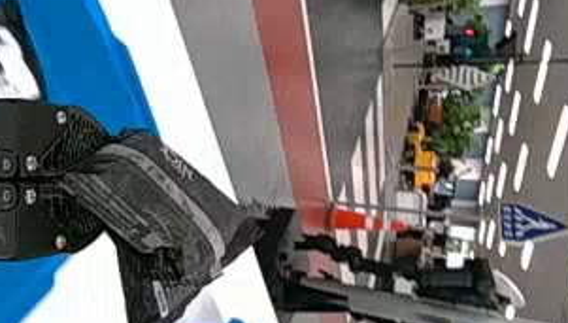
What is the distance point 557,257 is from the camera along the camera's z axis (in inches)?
239.63

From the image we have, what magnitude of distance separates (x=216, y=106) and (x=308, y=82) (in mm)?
1595

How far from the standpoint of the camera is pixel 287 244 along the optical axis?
219.5 centimetres

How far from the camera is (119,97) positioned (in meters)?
0.352

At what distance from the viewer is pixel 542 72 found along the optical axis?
7.888 m

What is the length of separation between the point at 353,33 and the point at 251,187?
121.48 inches

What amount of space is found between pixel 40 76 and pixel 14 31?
36 mm

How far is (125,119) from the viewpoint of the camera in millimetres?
364

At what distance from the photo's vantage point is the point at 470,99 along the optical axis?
1127.4cm

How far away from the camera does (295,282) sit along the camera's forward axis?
86.29 inches

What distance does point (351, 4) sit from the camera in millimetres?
4747

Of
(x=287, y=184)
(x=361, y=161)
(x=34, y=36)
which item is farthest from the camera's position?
(x=361, y=161)

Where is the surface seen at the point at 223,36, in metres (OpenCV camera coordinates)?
(-0.321, -0.651, 2.143)

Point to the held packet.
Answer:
(176, 225)

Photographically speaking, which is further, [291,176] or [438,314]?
[291,176]

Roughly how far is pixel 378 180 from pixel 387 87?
5.340 ft

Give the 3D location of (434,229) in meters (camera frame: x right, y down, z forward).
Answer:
(3.833, 1.762, 10.862)

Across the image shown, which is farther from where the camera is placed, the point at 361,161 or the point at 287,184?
the point at 361,161
